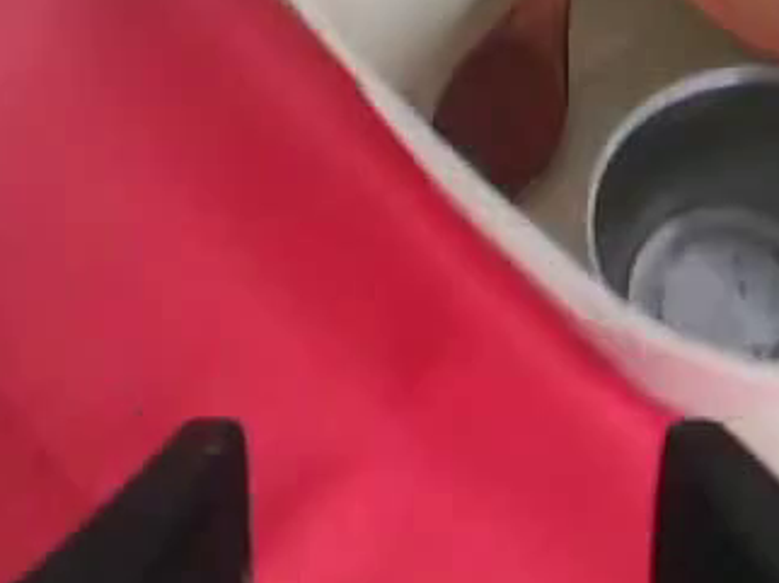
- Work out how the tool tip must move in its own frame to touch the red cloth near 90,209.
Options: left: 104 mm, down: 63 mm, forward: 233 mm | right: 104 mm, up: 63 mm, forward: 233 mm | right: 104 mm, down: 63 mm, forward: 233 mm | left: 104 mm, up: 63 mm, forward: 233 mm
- left: 104 mm, down: 63 mm, forward: 233 mm
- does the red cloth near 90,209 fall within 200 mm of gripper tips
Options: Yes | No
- No
